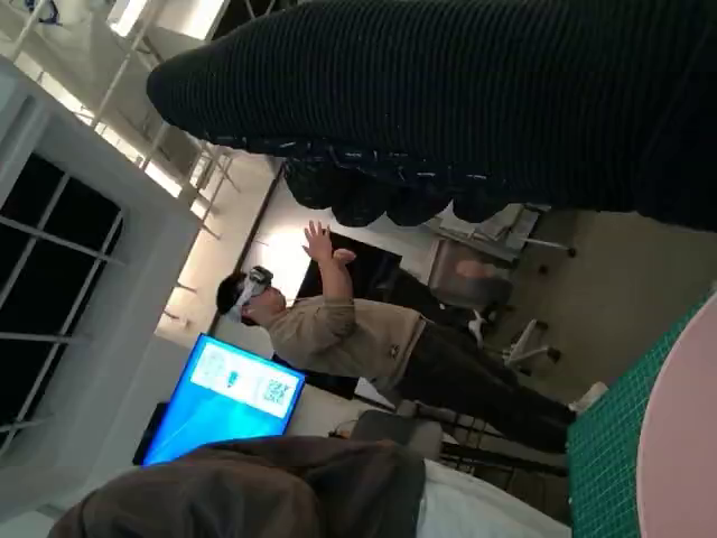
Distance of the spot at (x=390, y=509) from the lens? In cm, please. 65.2cm
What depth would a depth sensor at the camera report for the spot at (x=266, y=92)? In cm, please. 8.9cm
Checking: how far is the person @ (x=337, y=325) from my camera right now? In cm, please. 130.8cm
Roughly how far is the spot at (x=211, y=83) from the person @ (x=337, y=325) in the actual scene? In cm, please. 123.4cm
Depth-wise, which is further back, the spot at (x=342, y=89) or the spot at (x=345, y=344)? the spot at (x=345, y=344)
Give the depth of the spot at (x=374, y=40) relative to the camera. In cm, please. 8.1cm
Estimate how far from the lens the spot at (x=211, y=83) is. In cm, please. 9.2cm
